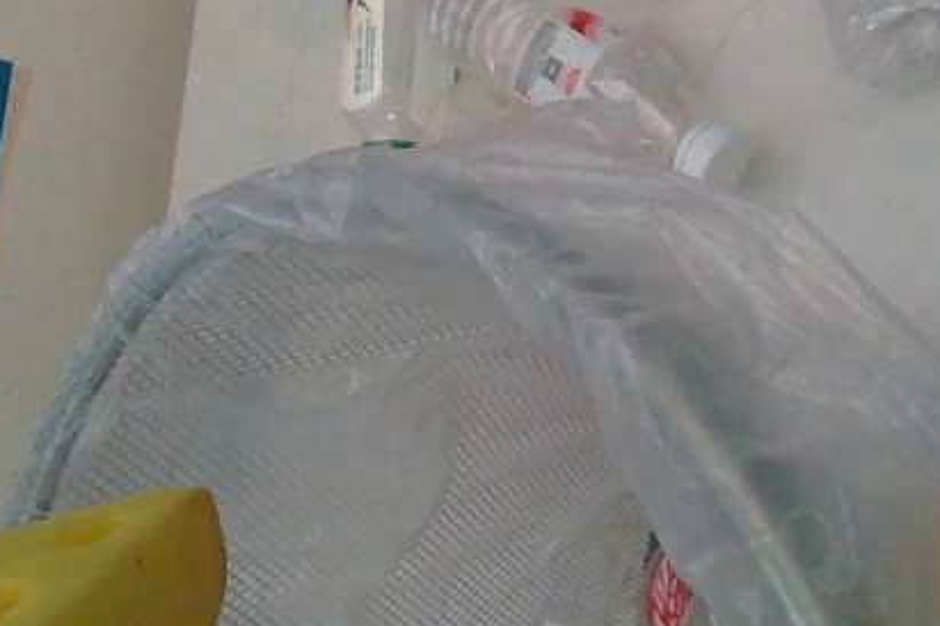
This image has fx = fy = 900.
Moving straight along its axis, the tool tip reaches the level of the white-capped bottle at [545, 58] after 360 millimetres.
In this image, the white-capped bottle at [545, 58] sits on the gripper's left.
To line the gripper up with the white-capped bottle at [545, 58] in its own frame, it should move 13 millimetres to the left and 59 millimetres down.
